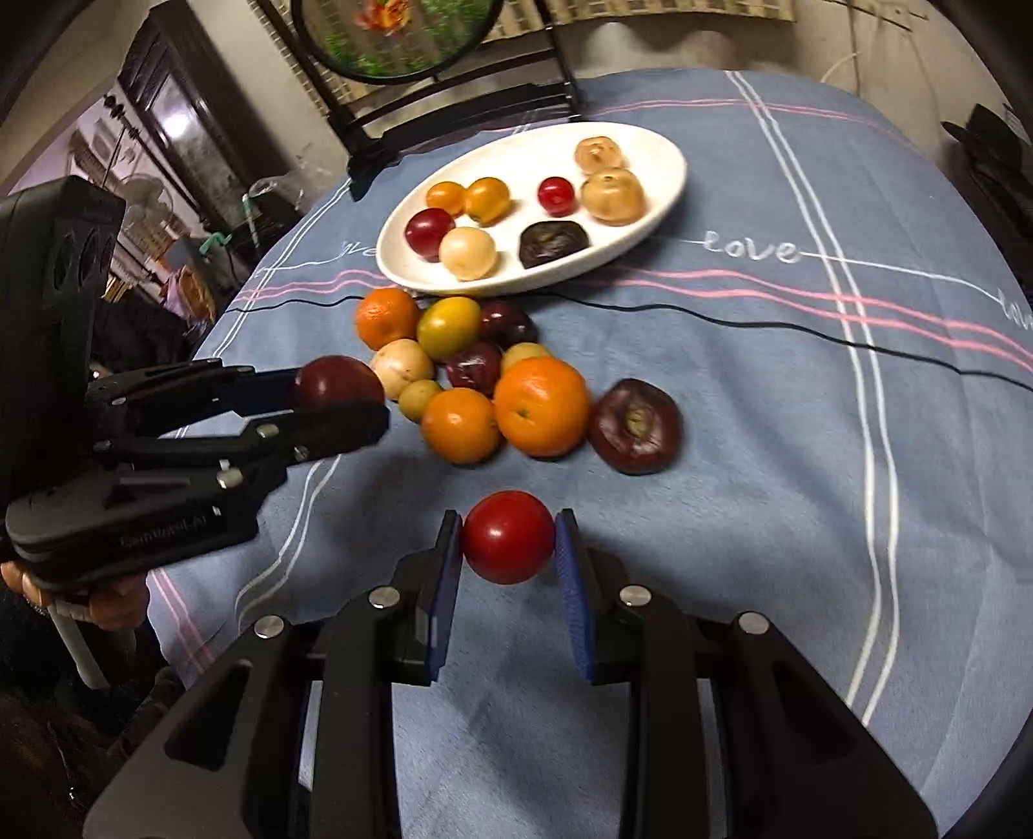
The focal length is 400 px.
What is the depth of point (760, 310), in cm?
17.8
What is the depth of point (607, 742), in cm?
11.1
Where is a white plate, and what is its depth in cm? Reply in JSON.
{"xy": [525, 159], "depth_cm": 33.2}
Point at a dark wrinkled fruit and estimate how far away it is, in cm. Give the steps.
Pixel: (636, 432)
Edges: (603, 395), (672, 463)
Span in pixels = √((672 − 603)² + (463 − 395)²) = 97 px
True span ≈ 4.2 cm
Distance from the camera = focal length × true span / span in pixels = 400 × 4.2 / 97 = 17.3 cm
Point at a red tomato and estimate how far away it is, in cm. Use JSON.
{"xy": [511, 531], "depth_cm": 11.1}
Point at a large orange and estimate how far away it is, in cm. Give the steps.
Pixel: (543, 400)
Edges: (542, 357), (542, 457)
Span in pixels = 457 − 357 = 100 px
True span ≈ 4.3 cm
Distance from the camera = focal length × true span / span in pixels = 400 × 4.3 / 100 = 17.2 cm
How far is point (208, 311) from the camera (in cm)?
149.6
